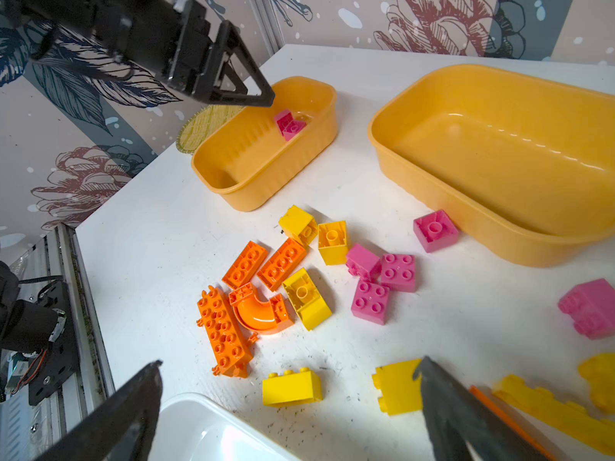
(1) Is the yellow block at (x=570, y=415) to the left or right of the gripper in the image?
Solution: Right.
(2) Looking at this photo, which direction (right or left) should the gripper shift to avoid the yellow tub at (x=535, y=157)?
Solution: Left.
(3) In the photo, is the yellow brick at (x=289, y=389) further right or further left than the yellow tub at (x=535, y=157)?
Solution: Left.
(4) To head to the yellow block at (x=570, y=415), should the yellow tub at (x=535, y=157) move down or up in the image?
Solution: Down.
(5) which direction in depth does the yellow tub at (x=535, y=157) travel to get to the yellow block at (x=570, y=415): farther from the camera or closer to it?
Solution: Closer.
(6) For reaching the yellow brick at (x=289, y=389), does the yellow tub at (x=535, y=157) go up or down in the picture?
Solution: Down.
